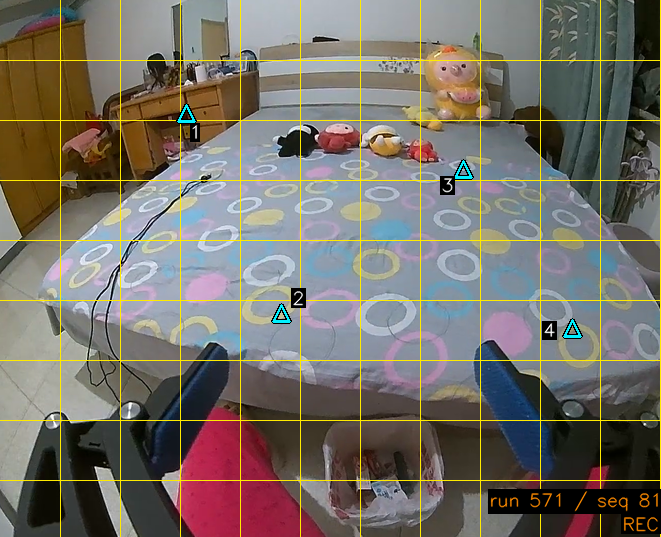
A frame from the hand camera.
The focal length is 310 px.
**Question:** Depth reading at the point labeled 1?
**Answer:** 202.6 centimeters

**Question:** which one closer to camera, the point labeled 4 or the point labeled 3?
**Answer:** the point labeled 4

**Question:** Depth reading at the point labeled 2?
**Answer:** 56.5 centimeters

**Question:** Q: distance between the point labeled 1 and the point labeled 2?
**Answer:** 219.8 centimeters

